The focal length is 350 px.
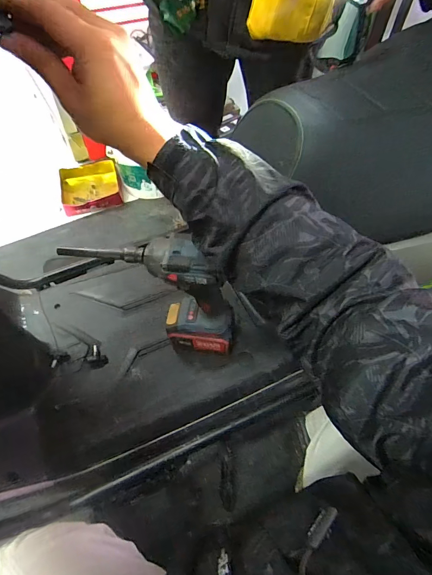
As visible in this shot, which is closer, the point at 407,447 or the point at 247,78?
the point at 407,447

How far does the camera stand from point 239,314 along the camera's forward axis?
0.689m

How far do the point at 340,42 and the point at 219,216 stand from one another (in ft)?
1.769

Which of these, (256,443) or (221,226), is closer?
(221,226)

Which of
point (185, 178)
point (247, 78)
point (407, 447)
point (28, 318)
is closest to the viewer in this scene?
point (407, 447)

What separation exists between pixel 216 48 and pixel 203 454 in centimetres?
92.8

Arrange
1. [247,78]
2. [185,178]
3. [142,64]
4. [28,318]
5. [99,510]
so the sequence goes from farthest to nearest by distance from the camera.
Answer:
[142,64], [247,78], [28,318], [99,510], [185,178]

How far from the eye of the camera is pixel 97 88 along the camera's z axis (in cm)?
28.2

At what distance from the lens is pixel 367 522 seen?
21.9cm

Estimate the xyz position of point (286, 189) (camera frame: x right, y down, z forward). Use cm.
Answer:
(6.8, -9.5, 33.0)

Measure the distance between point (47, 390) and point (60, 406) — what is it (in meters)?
0.042

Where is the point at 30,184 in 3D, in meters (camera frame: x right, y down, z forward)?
(-0.765, -0.427, 1.423)

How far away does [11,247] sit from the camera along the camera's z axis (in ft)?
4.244

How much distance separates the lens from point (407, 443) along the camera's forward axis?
0.737 feet

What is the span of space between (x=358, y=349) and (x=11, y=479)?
1.699 feet

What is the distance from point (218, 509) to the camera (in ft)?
2.835

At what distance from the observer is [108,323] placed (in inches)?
27.52

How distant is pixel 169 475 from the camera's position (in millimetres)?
663

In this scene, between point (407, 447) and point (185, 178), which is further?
point (185, 178)

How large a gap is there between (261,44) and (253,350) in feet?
1.869

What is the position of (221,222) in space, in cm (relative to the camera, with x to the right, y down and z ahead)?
(0.6, -6.1, 32.1)

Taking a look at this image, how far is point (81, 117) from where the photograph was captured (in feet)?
0.995

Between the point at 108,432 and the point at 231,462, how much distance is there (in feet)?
1.020
